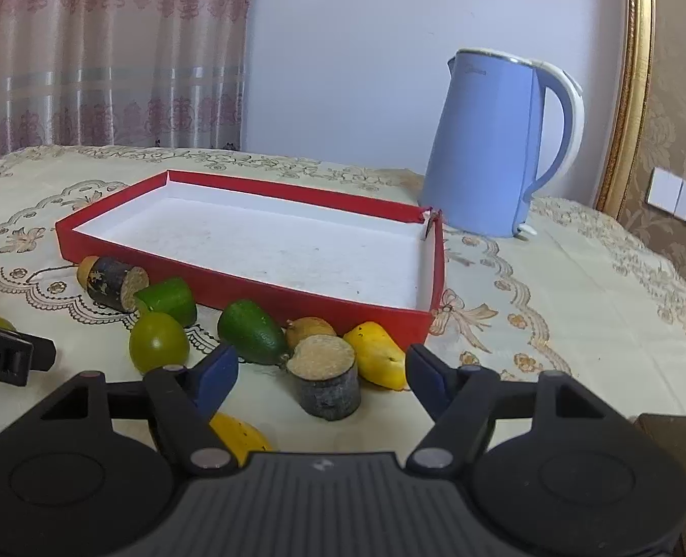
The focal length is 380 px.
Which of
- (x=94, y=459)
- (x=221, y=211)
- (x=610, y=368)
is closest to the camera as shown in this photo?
(x=94, y=459)

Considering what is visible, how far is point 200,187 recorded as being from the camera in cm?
40.8

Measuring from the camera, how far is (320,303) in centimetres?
22.3

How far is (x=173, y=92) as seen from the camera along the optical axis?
1.08 m

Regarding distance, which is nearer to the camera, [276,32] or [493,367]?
[493,367]

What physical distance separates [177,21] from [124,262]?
1155 millimetres

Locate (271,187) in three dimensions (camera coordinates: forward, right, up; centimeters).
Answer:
(40.0, -7.8, 9.9)

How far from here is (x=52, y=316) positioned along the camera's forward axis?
211 millimetres

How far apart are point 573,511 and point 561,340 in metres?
0.27

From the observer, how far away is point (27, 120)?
68.4 cm

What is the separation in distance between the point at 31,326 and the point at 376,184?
0.50 m

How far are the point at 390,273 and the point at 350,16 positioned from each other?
3.532ft

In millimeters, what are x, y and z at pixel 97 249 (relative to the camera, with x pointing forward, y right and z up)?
(246, -187, 20)

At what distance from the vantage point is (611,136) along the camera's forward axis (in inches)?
26.74

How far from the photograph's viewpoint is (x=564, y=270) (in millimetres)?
390

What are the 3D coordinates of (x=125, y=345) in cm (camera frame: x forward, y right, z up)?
(20.6, -13.4, -4.3)

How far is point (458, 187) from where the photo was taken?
44.7 centimetres

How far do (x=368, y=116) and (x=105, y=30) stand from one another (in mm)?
868

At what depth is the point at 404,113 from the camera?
1.08 m

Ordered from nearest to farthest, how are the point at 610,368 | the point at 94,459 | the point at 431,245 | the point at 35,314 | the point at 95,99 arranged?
the point at 94,459
the point at 35,314
the point at 610,368
the point at 431,245
the point at 95,99

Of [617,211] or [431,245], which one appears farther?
[617,211]

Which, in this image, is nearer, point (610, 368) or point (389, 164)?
point (610, 368)

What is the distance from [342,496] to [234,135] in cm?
148.5
